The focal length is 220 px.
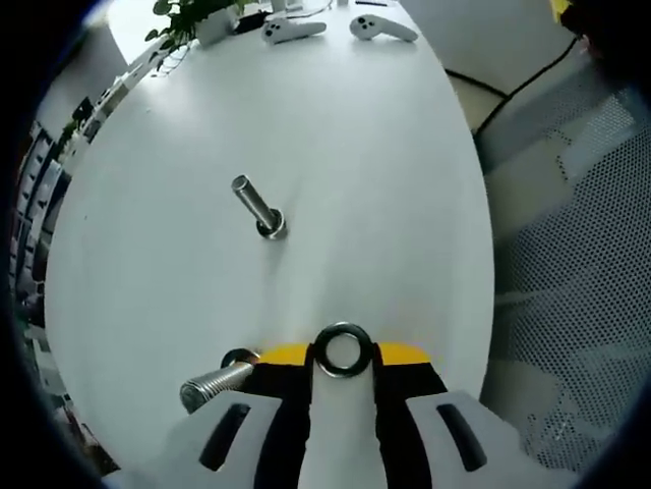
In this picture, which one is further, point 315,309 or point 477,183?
point 477,183

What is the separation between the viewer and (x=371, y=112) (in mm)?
187

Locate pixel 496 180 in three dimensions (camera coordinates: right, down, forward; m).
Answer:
(0.165, -0.071, 0.174)

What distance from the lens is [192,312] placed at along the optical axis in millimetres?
137

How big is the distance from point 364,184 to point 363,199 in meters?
0.01

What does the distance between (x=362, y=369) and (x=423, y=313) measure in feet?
0.18

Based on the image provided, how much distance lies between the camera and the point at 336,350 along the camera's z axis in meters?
0.12

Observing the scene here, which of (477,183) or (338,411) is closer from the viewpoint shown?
(338,411)

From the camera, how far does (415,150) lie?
0.17 m

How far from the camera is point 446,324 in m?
0.13

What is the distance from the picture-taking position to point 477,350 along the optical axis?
0.12m

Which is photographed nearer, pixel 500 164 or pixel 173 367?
pixel 173 367

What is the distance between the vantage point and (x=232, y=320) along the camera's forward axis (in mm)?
135

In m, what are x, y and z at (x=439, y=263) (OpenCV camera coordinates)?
(0.071, 0.011, 0.140)

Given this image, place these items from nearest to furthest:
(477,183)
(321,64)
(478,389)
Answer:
(478,389) < (477,183) < (321,64)

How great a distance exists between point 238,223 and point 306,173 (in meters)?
0.07

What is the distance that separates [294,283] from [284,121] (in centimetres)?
16.3

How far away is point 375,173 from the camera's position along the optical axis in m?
0.16

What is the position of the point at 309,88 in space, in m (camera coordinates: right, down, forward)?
(-0.037, -0.195, 0.208)

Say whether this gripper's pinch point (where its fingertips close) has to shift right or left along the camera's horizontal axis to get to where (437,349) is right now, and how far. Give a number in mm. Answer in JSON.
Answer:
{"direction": "right", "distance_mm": 69}

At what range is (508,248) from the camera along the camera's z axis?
0.15 meters

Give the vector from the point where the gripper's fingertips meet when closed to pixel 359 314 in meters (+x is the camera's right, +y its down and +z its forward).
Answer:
(0.015, -0.008, 0.009)

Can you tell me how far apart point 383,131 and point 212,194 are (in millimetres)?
169

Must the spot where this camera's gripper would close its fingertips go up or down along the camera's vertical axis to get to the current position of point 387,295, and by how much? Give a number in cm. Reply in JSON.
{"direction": "up", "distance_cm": 1.9}

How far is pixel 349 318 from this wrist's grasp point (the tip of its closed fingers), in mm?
13

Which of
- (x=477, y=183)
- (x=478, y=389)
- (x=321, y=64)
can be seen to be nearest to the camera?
(x=478, y=389)

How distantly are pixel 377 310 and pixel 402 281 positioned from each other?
2.5 cm
